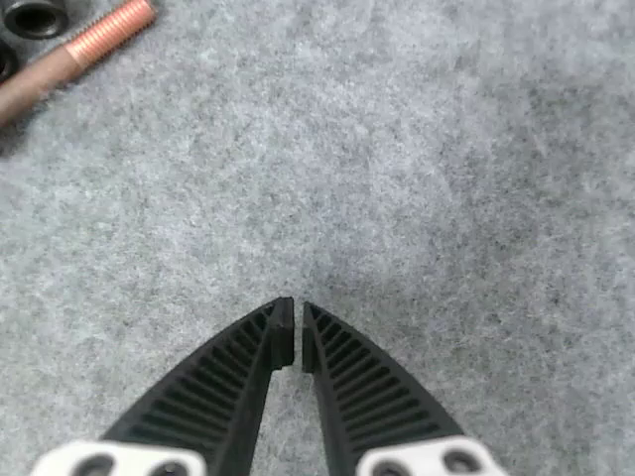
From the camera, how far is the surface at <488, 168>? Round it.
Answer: About 14 centimeters.
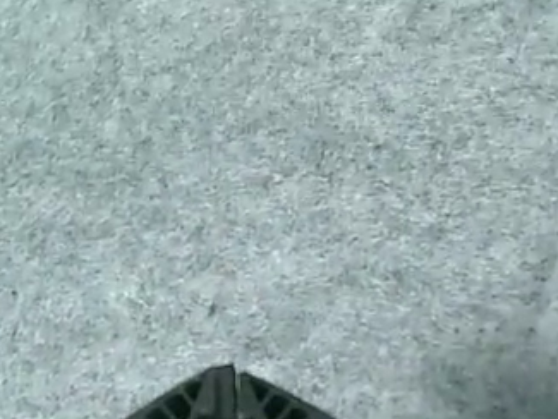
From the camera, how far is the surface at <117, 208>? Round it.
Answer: About 23 centimeters.
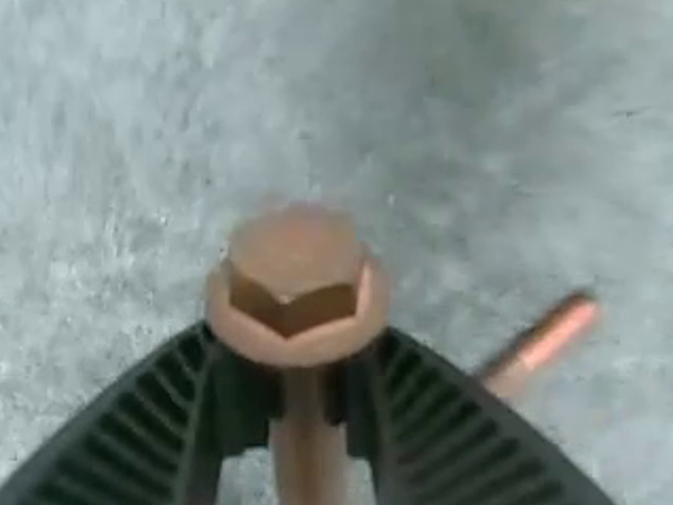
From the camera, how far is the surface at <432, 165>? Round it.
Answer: About 27 centimeters.
